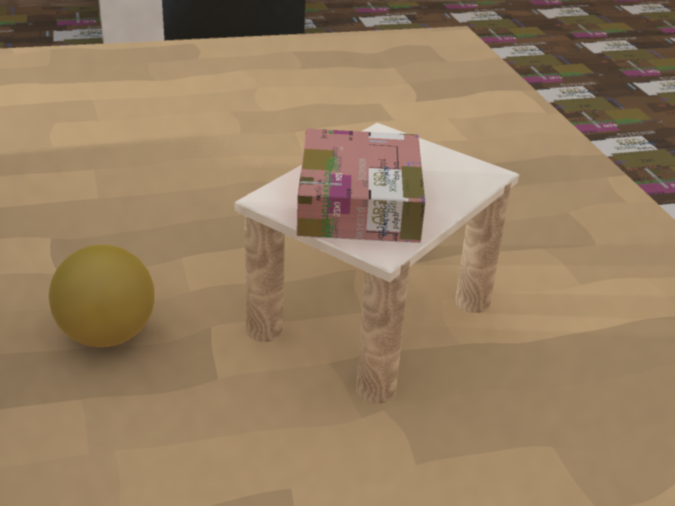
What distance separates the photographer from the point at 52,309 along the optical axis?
57.3cm

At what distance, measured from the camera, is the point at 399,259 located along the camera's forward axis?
0.515m

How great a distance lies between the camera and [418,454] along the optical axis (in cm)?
53.3

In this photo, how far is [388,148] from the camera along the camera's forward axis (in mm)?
567

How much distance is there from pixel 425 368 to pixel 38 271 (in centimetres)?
29.2

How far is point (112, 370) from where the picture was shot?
1.908 ft

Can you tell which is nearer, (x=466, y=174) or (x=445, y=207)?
(x=445, y=207)

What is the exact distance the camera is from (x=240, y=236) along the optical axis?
0.720 metres

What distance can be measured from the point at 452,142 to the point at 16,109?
0.428 meters

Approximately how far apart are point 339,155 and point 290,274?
0.491 feet

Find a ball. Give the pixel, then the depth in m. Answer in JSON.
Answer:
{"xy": [101, 295], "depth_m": 0.559}

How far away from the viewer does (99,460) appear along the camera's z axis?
51.8 centimetres

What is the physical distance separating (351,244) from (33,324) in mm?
239

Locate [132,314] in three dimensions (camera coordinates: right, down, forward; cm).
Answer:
(-12.8, 3.9, 57.2)

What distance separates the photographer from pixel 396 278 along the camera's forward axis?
51.6cm

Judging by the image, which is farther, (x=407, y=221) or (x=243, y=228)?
(x=243, y=228)

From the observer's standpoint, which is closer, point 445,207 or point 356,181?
point 356,181

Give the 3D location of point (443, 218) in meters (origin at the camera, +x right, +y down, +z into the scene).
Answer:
(0.065, -0.021, 0.555)
